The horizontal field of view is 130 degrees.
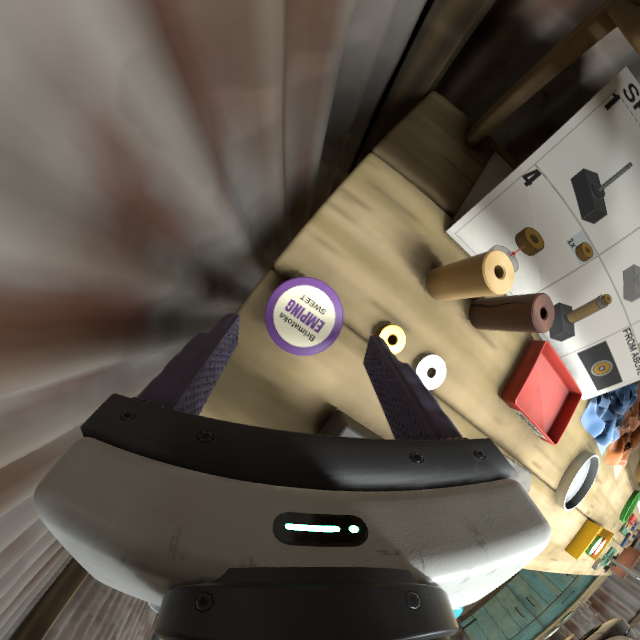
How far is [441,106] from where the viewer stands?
31.4 centimetres

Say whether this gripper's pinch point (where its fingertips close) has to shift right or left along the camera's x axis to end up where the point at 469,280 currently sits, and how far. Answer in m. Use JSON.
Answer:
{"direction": "right", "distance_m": 0.144}

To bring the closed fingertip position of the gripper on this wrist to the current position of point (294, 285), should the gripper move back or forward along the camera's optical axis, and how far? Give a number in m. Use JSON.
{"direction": "forward", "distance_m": 0.037}

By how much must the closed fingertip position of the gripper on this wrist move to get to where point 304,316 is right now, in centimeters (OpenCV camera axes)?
(-0.1, -1.8, 3.8)

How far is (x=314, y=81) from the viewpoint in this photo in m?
0.211

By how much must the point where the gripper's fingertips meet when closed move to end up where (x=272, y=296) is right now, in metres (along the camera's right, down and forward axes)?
(-0.029, -0.035, 0.035)

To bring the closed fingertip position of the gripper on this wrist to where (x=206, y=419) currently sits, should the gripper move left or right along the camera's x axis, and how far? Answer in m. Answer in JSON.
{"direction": "left", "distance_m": 0.020}

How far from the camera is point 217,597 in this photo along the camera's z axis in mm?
25

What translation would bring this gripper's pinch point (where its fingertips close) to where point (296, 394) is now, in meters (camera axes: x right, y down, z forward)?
(-0.013, 0.065, 0.088)

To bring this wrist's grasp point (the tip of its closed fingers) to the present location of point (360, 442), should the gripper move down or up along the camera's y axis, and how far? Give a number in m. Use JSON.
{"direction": "down", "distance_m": 0.020}

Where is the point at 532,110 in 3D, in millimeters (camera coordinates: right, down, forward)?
(348, -344, 275)

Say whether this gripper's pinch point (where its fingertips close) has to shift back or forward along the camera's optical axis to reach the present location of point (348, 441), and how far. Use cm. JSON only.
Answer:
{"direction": "back", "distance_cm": 13.3}

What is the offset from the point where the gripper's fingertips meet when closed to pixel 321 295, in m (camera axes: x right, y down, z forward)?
(0.014, -0.036, 0.039)

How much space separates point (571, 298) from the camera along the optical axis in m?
0.260

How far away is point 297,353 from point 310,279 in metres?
0.066

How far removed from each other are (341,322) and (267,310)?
2.60 inches

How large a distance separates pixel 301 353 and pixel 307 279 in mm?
65

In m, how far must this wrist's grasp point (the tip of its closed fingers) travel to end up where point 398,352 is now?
0.128

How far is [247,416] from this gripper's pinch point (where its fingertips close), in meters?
0.141

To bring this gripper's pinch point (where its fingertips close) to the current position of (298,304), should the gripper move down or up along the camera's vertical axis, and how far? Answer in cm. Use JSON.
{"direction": "up", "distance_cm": 2.8}
